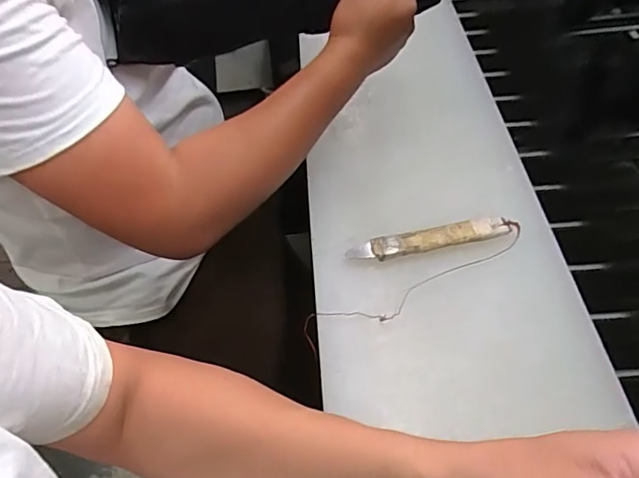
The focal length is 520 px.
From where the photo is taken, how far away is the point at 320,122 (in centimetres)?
52.6

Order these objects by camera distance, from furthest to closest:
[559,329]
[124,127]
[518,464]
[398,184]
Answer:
[398,184] > [559,329] > [124,127] > [518,464]

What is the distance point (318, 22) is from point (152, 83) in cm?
18.9

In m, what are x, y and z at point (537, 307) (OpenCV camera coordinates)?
(0.203, 0.065, 0.487)

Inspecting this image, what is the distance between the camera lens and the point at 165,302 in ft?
2.072

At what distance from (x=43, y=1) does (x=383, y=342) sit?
1.253ft

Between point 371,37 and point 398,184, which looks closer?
point 371,37

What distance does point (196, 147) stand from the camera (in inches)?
18.50

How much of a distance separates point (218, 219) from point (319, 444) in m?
0.239

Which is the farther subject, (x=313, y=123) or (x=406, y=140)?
(x=406, y=140)

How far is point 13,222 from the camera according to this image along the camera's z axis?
56.1cm

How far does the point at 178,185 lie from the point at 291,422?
0.228 metres

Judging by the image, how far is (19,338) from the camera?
269mm

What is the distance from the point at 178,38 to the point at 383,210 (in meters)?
0.264

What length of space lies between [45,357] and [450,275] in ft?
1.144

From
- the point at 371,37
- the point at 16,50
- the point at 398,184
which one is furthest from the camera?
the point at 398,184

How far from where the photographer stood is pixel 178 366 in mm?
360

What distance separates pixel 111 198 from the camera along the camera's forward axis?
0.423 meters

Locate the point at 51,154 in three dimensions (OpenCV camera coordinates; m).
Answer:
(-0.206, -0.064, 0.398)

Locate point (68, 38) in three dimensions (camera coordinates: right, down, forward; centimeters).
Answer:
(-19.4, -15.4, 40.8)

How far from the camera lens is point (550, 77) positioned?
0.829m

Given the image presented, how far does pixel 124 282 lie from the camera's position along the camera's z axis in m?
0.628

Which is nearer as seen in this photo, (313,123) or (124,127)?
(124,127)
